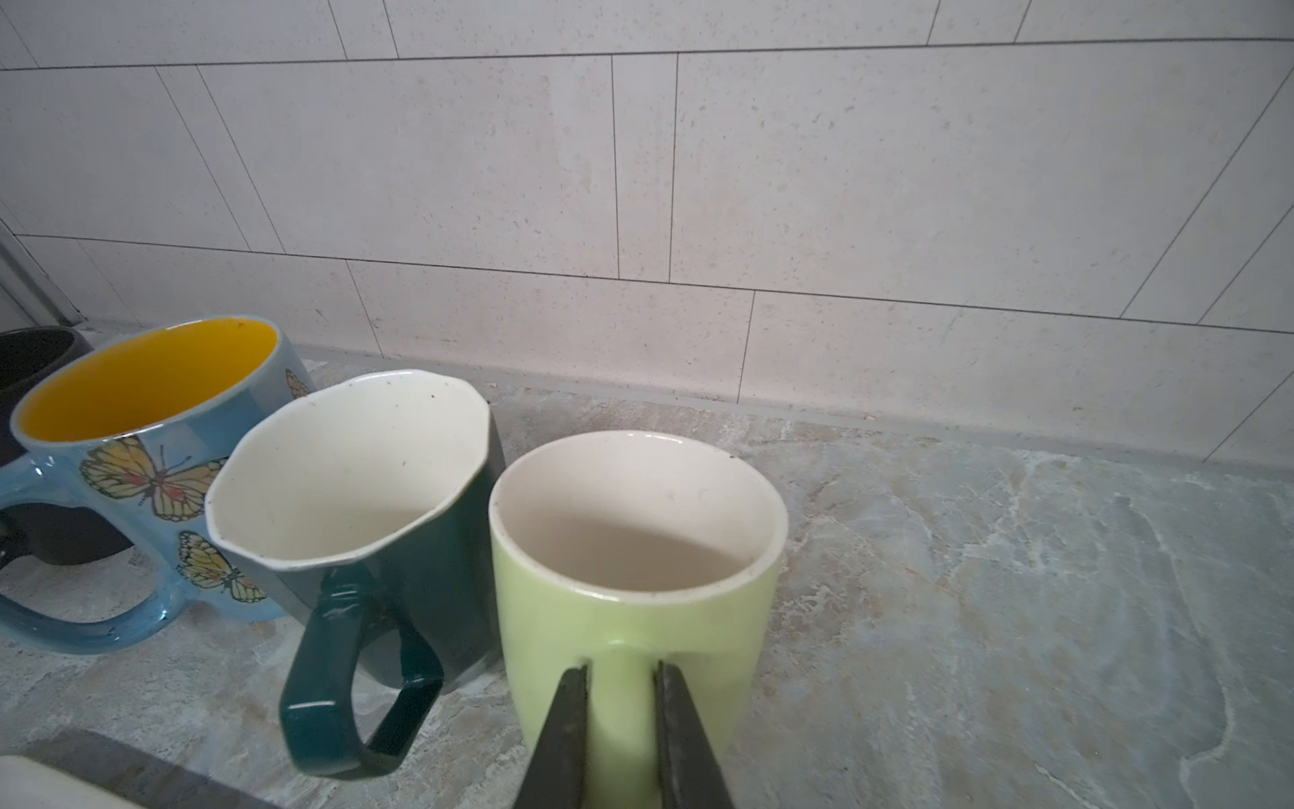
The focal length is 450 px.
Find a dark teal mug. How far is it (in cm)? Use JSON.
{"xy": [348, 498], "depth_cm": 17.4}
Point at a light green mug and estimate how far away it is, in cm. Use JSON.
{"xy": [635, 524], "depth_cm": 16.1}
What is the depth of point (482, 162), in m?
0.309
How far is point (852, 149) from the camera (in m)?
0.256
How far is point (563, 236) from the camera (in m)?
0.327
